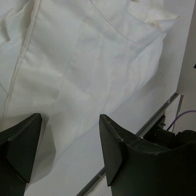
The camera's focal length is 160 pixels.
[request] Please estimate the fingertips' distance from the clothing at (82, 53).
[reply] 7.6 centimeters.
